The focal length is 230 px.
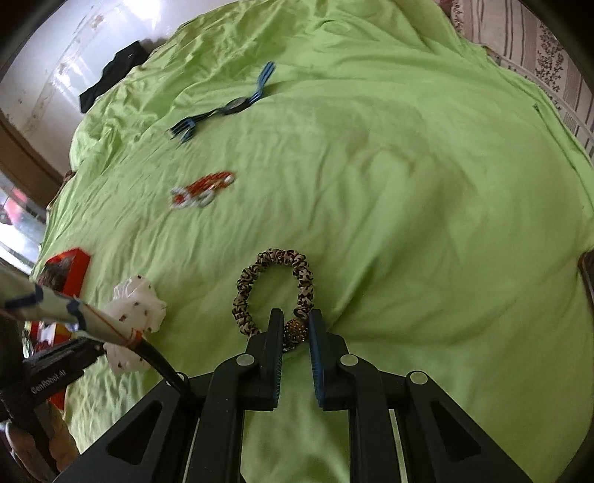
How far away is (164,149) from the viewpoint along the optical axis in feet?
0.994

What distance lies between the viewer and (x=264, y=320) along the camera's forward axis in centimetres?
13.7

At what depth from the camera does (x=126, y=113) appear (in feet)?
1.198

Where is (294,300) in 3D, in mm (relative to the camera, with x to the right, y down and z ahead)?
(1, 26, 136)

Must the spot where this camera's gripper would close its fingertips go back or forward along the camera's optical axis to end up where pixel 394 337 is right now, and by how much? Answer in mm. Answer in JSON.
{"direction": "back", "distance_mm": 23}

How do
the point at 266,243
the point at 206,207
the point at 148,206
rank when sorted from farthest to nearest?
the point at 148,206
the point at 206,207
the point at 266,243

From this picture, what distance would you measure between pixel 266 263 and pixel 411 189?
0.107 m

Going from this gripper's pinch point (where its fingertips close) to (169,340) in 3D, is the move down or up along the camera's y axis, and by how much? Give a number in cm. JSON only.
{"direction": "down", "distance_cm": 3.0}

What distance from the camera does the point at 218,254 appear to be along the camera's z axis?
17.4 cm

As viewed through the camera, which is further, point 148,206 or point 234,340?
point 148,206

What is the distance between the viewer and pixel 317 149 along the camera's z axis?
0.186 meters

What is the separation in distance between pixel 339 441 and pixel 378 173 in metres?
0.173

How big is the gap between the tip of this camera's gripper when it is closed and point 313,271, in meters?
0.031

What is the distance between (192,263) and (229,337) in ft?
0.247

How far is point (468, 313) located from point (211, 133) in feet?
1.140

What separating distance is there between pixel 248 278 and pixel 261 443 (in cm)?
10.6

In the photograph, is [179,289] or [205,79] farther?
[205,79]

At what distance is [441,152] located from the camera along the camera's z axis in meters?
0.144

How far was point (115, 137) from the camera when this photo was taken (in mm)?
402

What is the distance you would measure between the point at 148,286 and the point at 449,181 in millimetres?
245

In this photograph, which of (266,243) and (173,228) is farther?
(173,228)

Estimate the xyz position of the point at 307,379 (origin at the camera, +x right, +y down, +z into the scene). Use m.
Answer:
(0.008, 0.066, 0.111)

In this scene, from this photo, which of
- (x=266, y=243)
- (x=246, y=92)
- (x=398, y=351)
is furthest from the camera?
(x=246, y=92)

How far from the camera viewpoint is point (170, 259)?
19.1cm

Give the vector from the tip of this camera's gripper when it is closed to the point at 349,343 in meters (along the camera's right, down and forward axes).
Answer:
(0.029, 0.010, -0.016)

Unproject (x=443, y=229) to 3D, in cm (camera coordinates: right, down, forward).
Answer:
(9.3, -1.7, 11.9)

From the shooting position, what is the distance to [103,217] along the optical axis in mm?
294
